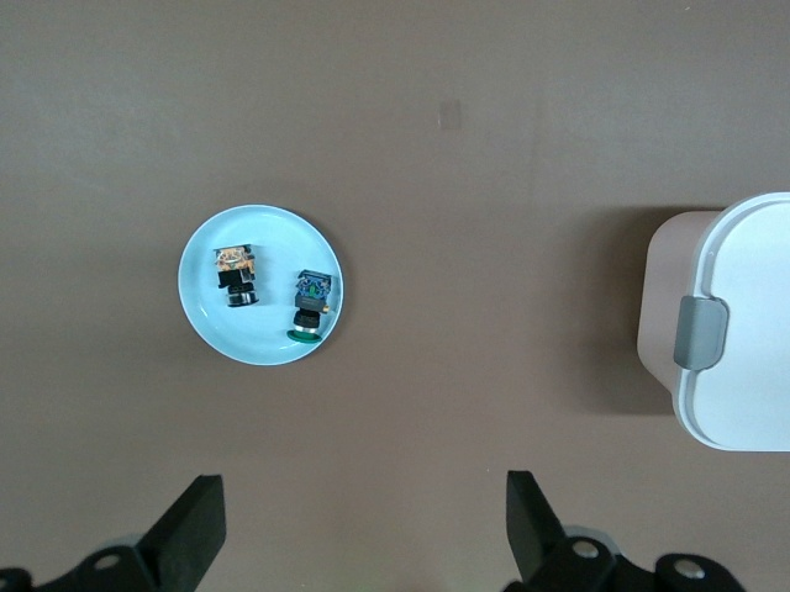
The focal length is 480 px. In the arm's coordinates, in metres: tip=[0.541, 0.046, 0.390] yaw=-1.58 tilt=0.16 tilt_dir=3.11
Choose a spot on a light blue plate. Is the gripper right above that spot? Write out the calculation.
Light blue plate: at (248, 333)
Where the gripper would land: (390, 269)
Error right in the image ~ -0.168 m
Error up in the image ~ -0.072 m
Image right, in the arm's axes = (cos(yaw), sin(yaw)) = (cos(-1.58), sin(-1.58)) = (-0.009, -1.000)
Image up, in the arm's axes = (-sin(yaw), cos(yaw)) = (1.000, -0.009)
Move = error right * image right + error up * image up = -0.168 * (-0.009, -1.000) + (-0.072) * (1.000, -0.009) = (-0.070, 0.169) m
Goal = tip + move = (0.541, 0.046) + (-0.070, 0.169) = (0.471, 0.215) m
Length of the move = sqrt((-0.070)**2 + 0.169**2) = 0.183 m
Lined up (within 0.02 m)? 0.183 >= 0.02, so no
